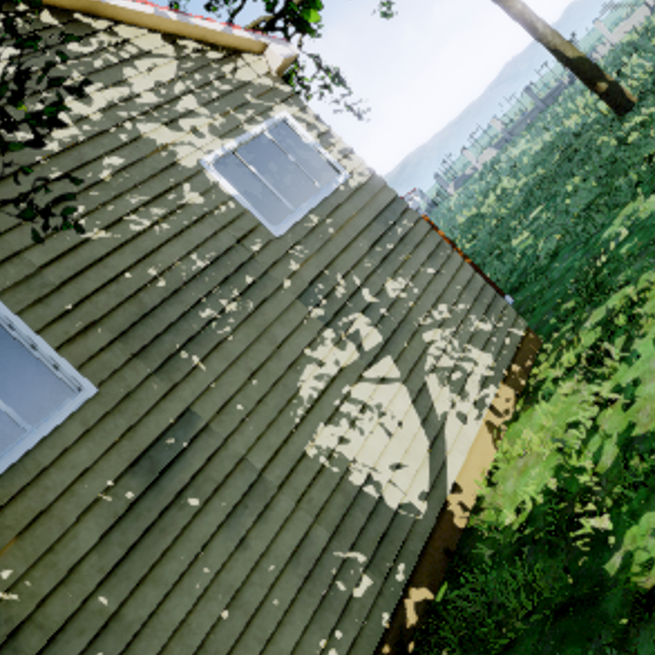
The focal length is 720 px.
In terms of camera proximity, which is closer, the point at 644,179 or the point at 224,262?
the point at 224,262

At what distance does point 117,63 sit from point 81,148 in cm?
158

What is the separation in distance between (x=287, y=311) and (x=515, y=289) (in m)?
7.98

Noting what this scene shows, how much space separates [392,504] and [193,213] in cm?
416

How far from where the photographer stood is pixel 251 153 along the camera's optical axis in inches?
399

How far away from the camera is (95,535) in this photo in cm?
707

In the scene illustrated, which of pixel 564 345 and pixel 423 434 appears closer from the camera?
pixel 423 434

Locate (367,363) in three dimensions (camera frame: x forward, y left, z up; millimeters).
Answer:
(9405, -563, -406)

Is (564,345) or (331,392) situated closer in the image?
(331,392)

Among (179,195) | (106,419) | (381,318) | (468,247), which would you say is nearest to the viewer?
(106,419)

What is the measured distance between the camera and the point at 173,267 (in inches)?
340

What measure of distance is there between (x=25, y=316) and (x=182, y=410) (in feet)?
5.58

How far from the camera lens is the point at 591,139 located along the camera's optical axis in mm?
21603

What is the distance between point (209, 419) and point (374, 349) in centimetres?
243

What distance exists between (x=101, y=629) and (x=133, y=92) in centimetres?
603

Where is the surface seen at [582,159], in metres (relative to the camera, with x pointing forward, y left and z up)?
(20.80, -7.90, 5.18)

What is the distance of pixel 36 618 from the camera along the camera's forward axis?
6.63 meters

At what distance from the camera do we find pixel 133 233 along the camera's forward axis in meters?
8.56

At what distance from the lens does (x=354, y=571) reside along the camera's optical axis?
318 inches

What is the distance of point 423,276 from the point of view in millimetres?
10709

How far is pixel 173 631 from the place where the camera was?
705cm

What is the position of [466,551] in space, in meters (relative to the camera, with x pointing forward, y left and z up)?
(8.56, -1.64, -2.49)

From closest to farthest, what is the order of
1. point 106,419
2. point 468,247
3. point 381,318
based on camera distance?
point 106,419
point 381,318
point 468,247
